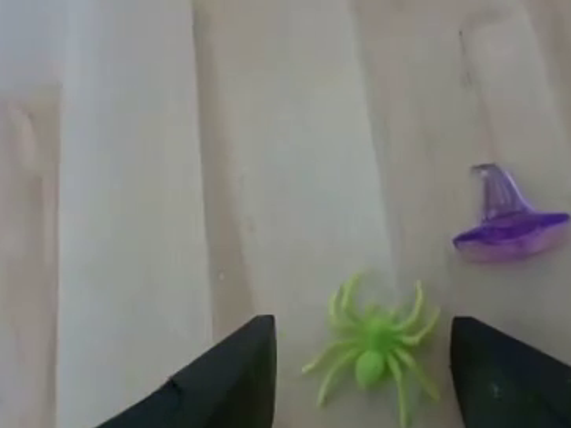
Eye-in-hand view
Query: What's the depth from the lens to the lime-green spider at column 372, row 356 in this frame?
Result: 0.11 m.
